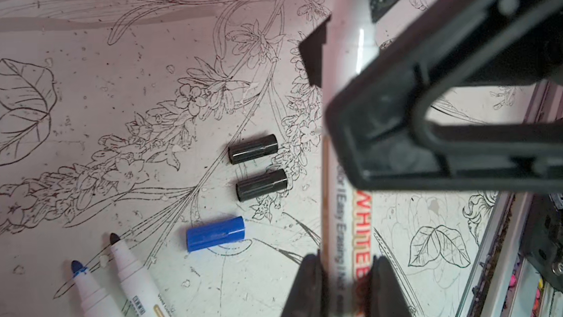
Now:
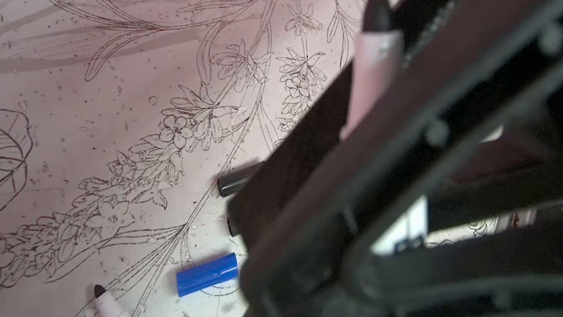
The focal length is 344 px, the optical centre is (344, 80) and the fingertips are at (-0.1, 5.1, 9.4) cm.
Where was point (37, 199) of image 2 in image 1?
[59, 150]
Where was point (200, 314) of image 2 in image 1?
[206, 271]
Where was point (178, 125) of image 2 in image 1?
[193, 93]
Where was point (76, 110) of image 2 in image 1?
[98, 71]
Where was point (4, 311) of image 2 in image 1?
[26, 249]
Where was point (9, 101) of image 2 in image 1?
[36, 57]
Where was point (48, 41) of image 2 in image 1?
[75, 4]
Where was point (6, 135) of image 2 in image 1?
[32, 88]
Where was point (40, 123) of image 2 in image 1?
[65, 79]
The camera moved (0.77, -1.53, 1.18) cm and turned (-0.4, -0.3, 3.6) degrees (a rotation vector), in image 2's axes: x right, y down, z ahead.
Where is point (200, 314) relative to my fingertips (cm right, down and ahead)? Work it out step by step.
In image 1: (206, 271)
Lens distortion: small
Without the rotation = (206, 271) rotated by (0.4, 0.3, -3.6) degrees = (221, 276)
Shift in y = 276 - 314 = -38 px
Pixels from centre = 276 - 80 = 196 px
Depth = (focal length × move down - pixels from centre × move ahead) / shift = (344 × (-1.53) - 196 × 1.18) / (-38) = (-526.32 - 231.28) / (-38) = -757.6 / (-38) = 19.9 cm
Right of the camera ≈ -8.3 cm
Down from the camera ≈ 12.7 cm
Offset = (right, down, depth) - fingertips = (-8.3, 12.7, 19.9) - (-0.1, 5.1, 9.4) = (-8.2, 7.6, 10.5) cm
Is that point where the fingertips would close? no
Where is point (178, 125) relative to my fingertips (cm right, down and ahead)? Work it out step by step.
In image 1: (193, 93)
Lens distortion: small, but non-square pixels can throw off triangulation
Estimated depth ≈ 24.5 cm
Right of the camera ≈ -11.8 cm
Down from the camera ≈ 3.0 cm
Offset = (right, down, depth) - fingertips = (-11.8, 3.0, 24.5) - (-0.1, 5.1, 9.4) = (-11.7, -2.1, 15.1) cm
Is that point where the fingertips would close? no
